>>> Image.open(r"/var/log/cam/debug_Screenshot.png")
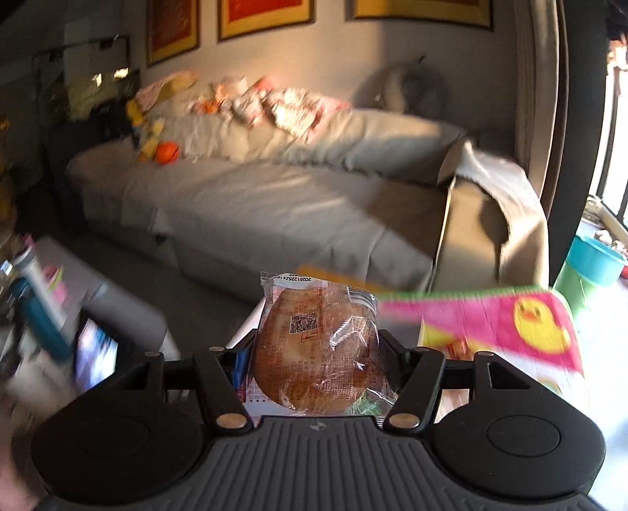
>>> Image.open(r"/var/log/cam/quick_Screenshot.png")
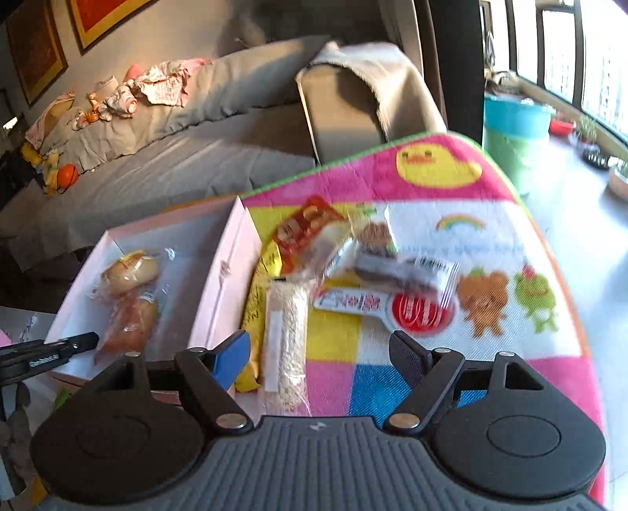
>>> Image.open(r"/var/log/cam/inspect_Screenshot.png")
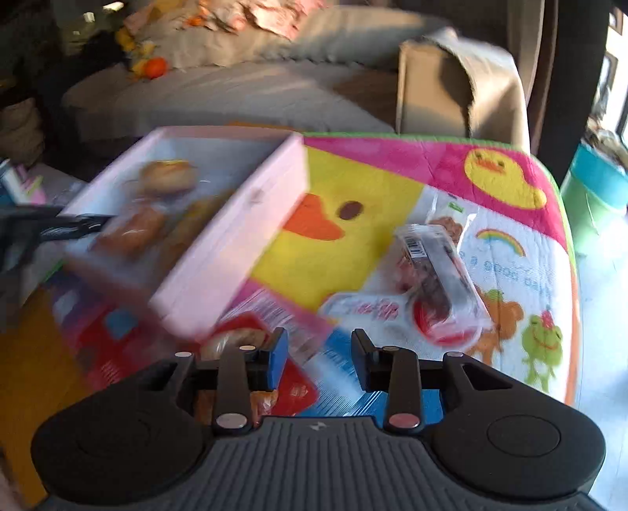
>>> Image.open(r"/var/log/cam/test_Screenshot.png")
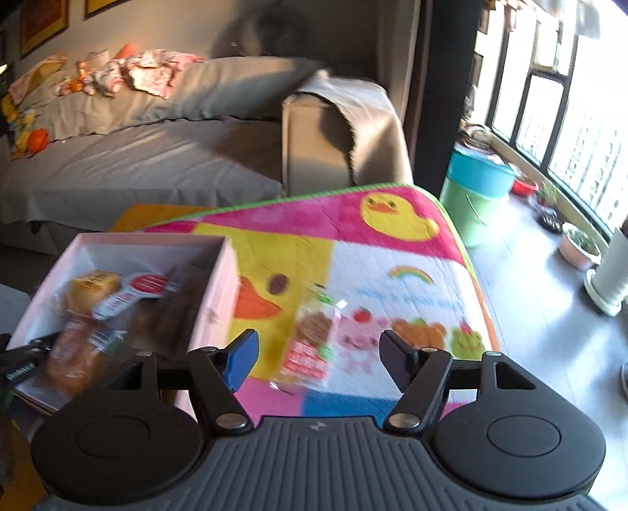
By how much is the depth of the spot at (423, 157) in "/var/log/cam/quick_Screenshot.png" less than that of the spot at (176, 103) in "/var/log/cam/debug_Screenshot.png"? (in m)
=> 1.23 m
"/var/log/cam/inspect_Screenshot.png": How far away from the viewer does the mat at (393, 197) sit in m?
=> 0.29 m
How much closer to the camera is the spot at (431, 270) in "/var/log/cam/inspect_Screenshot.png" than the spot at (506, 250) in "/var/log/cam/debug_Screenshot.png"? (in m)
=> 0.38 m
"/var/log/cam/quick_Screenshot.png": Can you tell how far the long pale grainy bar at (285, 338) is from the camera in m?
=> 0.20 m
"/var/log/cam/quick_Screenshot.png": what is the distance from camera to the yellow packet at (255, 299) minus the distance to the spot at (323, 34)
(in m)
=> -0.69 m
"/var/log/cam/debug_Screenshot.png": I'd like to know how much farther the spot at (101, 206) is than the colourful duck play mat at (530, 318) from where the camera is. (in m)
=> 1.03 m
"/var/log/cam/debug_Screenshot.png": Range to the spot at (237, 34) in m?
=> 1.38 m
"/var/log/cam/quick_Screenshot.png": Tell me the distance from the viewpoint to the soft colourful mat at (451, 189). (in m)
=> 0.33 m
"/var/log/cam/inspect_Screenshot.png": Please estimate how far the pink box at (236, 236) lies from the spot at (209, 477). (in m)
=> 0.17 m
